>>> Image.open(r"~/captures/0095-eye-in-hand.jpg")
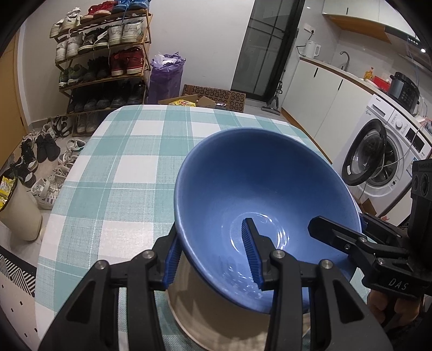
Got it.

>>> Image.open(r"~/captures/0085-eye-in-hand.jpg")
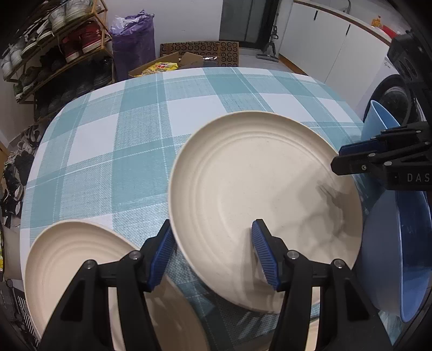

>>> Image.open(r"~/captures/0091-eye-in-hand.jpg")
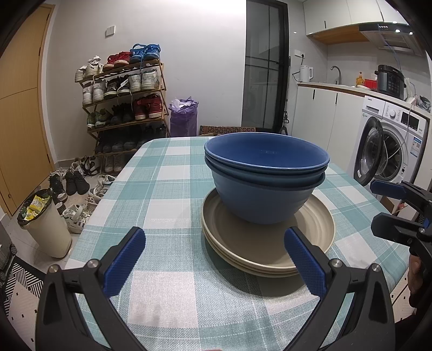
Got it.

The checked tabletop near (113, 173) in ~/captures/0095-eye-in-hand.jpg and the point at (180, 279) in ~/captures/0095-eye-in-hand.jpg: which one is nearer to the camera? the point at (180, 279) in ~/captures/0095-eye-in-hand.jpg
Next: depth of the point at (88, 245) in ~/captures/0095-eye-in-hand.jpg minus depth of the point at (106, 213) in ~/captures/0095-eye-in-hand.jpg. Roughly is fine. -4 cm
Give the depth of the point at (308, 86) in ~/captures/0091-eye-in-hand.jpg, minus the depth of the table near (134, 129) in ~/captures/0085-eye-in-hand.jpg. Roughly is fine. 137 cm
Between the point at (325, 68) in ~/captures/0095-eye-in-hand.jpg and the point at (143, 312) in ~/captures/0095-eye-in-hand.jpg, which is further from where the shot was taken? the point at (325, 68) in ~/captures/0095-eye-in-hand.jpg
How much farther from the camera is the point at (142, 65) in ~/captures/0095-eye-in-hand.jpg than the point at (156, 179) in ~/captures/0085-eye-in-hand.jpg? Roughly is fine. 59 cm
